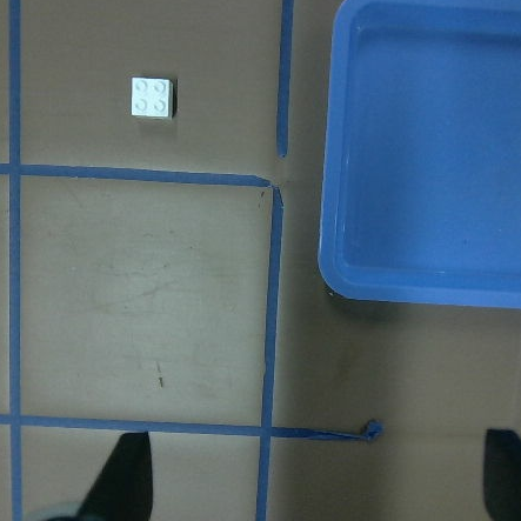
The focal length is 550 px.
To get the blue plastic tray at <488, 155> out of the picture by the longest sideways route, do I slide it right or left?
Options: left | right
left
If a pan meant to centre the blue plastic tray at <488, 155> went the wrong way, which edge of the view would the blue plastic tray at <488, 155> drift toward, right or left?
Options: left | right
right
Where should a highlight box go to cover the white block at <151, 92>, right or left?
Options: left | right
left
